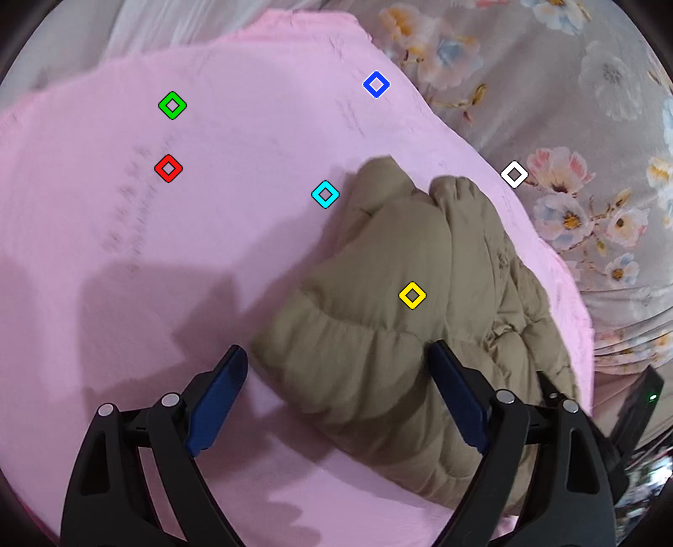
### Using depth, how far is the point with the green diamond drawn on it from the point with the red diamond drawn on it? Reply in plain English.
The distance is about 80 mm.

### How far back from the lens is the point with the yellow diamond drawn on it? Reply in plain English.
The camera is 111 mm from the point with the yellow diamond drawn on it.

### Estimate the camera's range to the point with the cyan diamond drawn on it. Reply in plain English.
186 mm or so.

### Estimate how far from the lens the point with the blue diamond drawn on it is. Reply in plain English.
It's roughly 367 mm from the lens.

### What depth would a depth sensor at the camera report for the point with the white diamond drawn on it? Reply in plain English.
It's roughly 572 mm from the lens.

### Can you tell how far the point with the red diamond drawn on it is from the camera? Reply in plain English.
The camera is 121 mm from the point with the red diamond drawn on it.

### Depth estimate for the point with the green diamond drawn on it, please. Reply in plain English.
Around 141 mm.

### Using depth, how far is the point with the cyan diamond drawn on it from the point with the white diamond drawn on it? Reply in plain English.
Around 684 mm.

